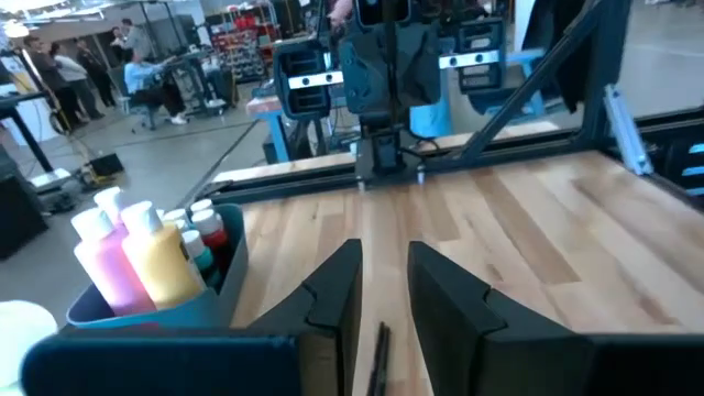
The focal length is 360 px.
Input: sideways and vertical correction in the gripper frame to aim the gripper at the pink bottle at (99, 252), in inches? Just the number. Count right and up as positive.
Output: -9.7, -3.9
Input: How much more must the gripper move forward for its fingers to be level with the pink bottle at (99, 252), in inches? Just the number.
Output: 7.5
